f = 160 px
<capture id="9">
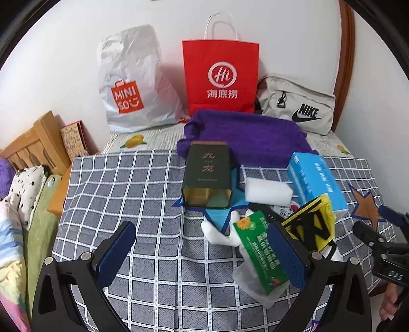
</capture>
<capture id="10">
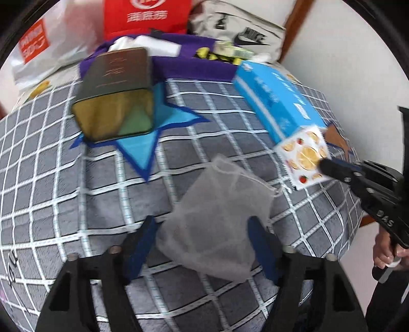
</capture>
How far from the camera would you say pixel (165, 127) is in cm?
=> 17cm
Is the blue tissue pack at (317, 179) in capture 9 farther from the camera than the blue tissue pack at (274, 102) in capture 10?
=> yep
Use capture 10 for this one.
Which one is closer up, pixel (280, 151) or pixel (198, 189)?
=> pixel (198, 189)
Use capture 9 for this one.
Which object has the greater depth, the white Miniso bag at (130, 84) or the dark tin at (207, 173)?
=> the white Miniso bag
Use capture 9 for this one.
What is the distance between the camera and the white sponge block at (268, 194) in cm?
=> 25cm
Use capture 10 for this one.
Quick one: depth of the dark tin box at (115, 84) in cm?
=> 10cm
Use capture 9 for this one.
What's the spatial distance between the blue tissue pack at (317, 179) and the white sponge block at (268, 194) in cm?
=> 11cm
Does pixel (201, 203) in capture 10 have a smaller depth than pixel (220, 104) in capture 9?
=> yep
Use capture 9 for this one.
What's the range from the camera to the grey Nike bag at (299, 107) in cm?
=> 42cm
